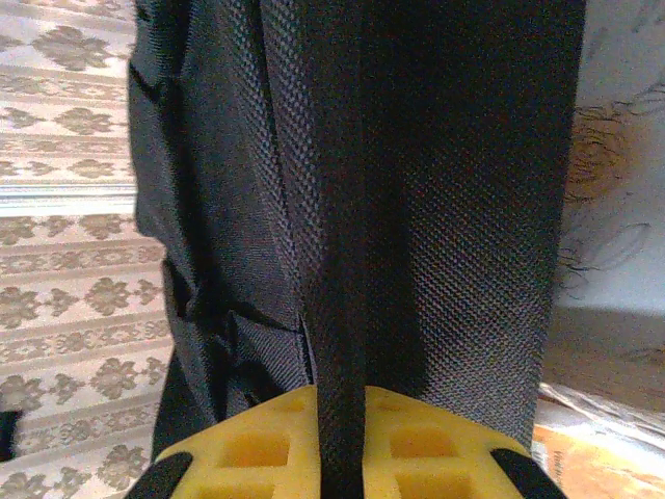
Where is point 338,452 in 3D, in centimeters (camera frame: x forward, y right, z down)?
(6.6, 0.0, 3.3)

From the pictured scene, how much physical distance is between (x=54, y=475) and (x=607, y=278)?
78.6 cm

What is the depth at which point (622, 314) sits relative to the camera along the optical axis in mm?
123

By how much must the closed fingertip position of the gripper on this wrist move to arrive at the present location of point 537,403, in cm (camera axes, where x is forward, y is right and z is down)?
(3.1, 6.1, 1.2)

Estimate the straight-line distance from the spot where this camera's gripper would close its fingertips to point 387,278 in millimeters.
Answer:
32

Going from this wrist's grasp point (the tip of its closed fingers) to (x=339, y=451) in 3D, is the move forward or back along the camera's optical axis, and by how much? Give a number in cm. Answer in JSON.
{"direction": "back", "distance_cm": 2.8}

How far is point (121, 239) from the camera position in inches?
29.42

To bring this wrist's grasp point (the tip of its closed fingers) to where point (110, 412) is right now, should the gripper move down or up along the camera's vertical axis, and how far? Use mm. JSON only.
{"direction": "down", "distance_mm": 235}

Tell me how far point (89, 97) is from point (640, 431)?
1.995 ft

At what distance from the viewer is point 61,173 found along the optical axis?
0.664 meters

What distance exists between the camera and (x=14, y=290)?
65.4 cm

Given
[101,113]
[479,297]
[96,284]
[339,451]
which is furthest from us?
[96,284]

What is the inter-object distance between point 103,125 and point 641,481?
65.7 cm

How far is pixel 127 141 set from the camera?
61.6 cm

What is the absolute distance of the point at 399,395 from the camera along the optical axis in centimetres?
8.2

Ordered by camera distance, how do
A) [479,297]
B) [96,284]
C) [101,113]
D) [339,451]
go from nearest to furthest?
[339,451]
[479,297]
[101,113]
[96,284]

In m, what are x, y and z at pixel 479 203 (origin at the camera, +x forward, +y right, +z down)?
(0.100, 0.035, -0.011)

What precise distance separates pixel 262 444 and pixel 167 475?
0.018 metres

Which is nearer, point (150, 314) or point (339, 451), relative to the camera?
point (339, 451)

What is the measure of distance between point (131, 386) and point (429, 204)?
2.434 ft

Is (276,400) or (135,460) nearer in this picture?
(276,400)

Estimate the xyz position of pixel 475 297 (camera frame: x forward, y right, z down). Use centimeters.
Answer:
(10.1, 3.5, 1.2)

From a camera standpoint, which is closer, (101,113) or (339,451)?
(339,451)

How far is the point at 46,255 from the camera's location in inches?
27.07

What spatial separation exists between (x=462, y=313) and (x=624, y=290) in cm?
6.1

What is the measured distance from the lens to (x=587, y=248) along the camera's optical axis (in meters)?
0.131

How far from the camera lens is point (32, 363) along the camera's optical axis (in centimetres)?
63.9
